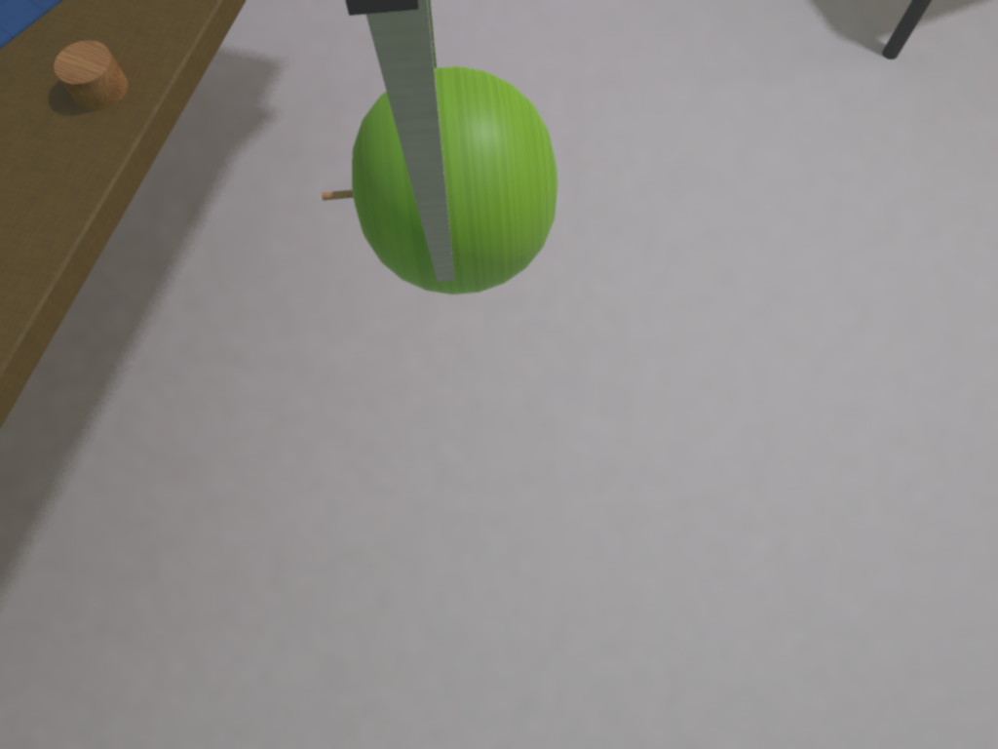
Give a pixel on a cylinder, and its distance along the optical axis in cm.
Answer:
[91,75], 56.1 cm

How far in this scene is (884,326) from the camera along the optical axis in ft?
3.883

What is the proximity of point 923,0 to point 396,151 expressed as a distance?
4.557 ft

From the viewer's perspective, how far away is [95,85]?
564 mm

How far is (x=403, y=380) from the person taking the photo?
45.60 inches

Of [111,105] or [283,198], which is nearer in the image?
[111,105]

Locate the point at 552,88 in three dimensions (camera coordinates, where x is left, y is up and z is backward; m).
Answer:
(-0.094, 0.505, -1.365)

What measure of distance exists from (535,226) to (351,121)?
1214 millimetres

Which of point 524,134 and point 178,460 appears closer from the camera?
point 524,134

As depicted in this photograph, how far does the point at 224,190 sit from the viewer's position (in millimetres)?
1291

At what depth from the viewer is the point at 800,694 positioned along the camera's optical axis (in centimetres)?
98.9

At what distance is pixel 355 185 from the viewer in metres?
0.227

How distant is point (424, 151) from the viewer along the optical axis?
0.164m

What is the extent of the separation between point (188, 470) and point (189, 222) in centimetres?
42.2

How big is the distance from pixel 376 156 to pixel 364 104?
4.031ft

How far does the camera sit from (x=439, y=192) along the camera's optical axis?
0.179 m

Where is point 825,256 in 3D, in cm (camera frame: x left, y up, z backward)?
(-52.0, 18.7, -123.0)

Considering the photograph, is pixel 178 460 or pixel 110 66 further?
pixel 178 460
